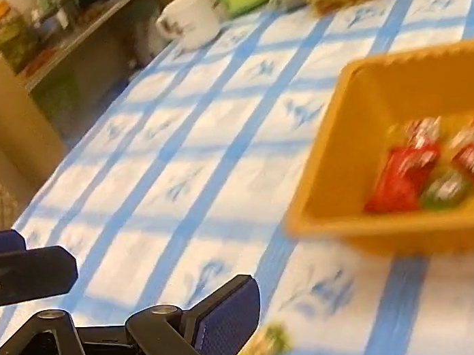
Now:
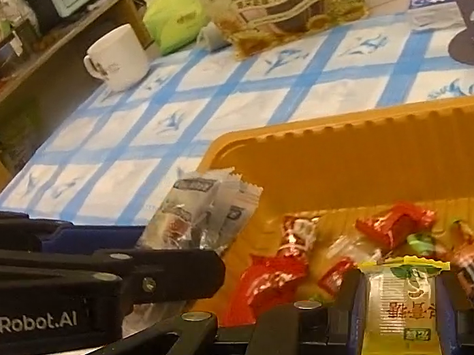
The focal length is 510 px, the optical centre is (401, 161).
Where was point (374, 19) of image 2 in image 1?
out of view
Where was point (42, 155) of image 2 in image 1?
[119, 107]
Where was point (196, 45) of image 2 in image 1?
[267, 8]
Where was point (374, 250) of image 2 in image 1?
out of view
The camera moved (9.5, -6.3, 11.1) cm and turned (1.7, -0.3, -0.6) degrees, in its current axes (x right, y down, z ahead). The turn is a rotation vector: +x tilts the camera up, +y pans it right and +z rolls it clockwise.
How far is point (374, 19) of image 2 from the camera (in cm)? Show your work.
In image 1: out of view, so can't triangulate
Depth ~ 63.3 cm
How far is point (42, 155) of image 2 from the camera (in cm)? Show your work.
In image 1: (119, 107)
Lens distortion: too large to triangulate
Depth ~ 66.3 cm
